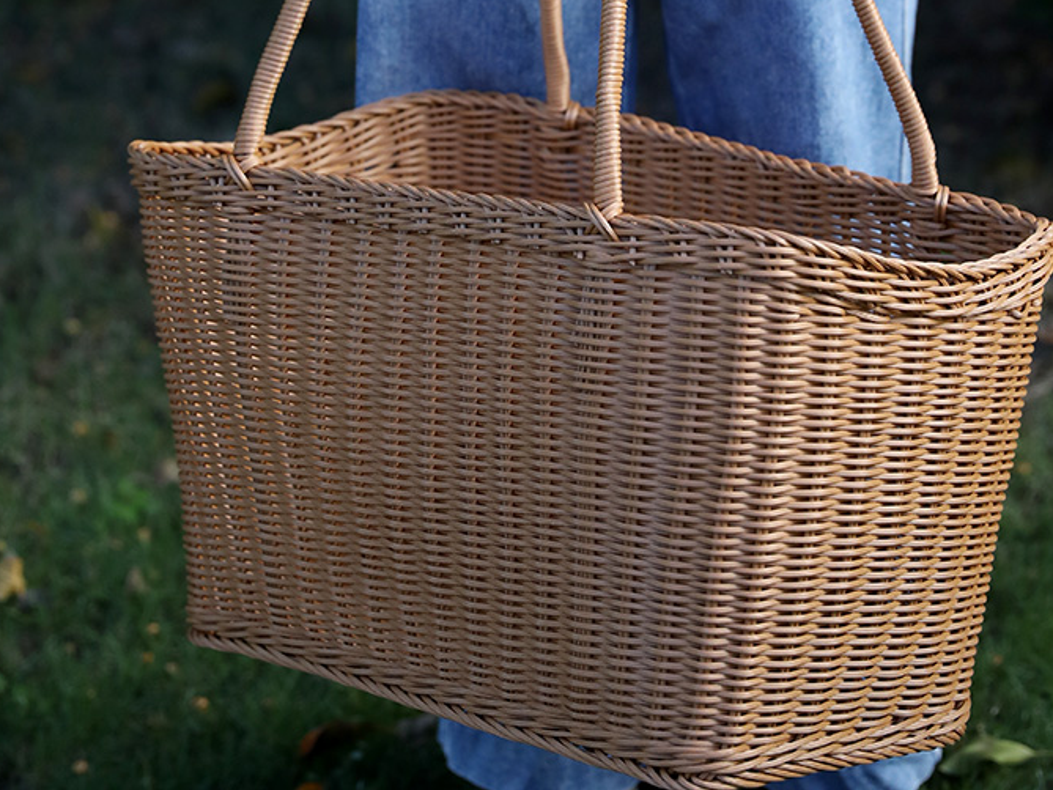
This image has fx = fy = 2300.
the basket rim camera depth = 96.7 cm
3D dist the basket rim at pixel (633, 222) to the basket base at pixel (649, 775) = 24.7 cm
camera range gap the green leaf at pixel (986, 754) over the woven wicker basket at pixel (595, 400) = 26.1 cm
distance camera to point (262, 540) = 109.1 cm
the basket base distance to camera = 101.1 cm
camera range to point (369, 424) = 104.7 cm
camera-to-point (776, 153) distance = 118.5 cm
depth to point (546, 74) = 121.1 cm
